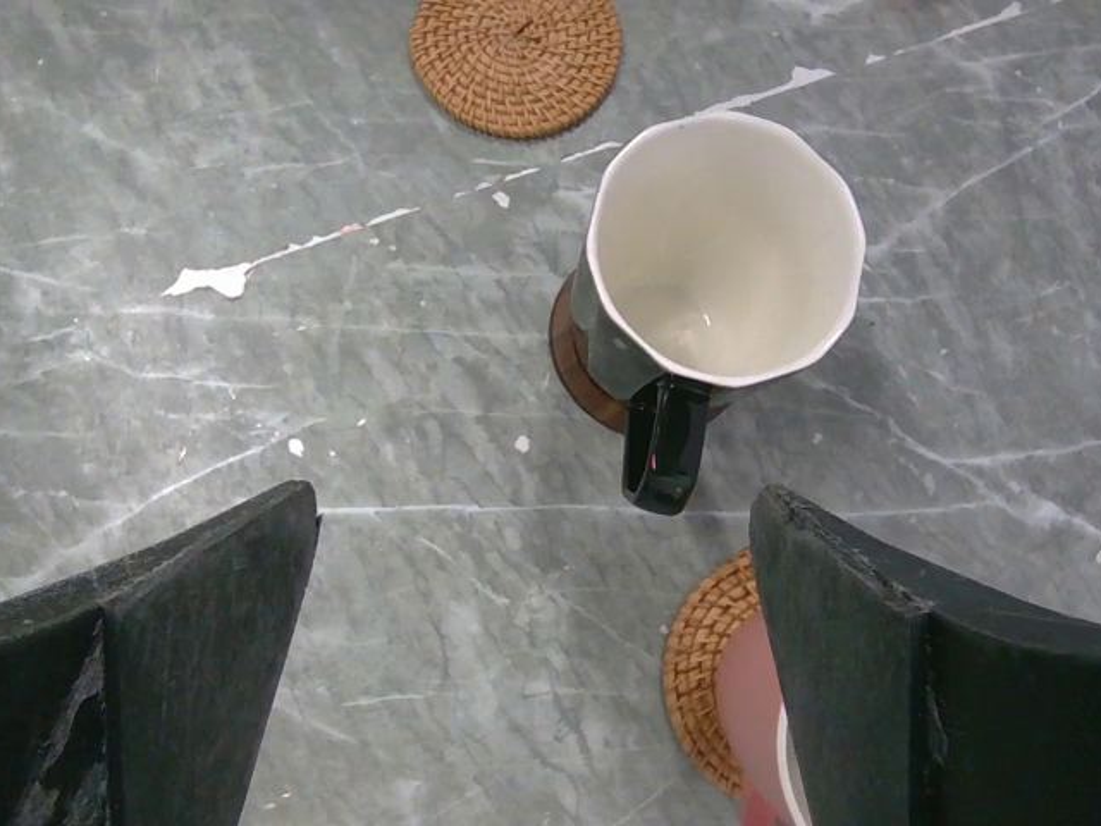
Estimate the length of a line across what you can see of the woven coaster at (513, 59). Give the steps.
Real size ~ 9.4 cm
Edges: (415, 69), (616, 69)
Apparent size = 616 - 415 = 201 px
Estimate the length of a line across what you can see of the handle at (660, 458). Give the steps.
Real size ~ 4.1 cm
Edges: (652, 512), (674, 375)
Apparent size = sqrt((674 - 652)**2 + (512 - 375)**2) = 139 px
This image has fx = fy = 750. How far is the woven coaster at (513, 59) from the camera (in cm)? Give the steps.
Distance = focal length * real size / apparent size = 750 * 9.4 / 201 = 35.1 cm
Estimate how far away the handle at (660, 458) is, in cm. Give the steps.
Distance = focal length * real size / apparent size = 750 * 4.1 / 139 = 22.1 cm
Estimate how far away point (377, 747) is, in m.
0.295
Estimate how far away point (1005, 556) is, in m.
0.328
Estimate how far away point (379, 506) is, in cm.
31.2
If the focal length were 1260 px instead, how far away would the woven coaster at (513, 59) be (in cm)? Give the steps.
Distance = focal length * real size / apparent size = 1260 * 9.4 / 201 = 58.9 cm
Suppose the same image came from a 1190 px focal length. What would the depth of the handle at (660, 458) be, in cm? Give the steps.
Distance = focal length * real size / apparent size = 1190 * 4.1 / 139 = 35.1 cm
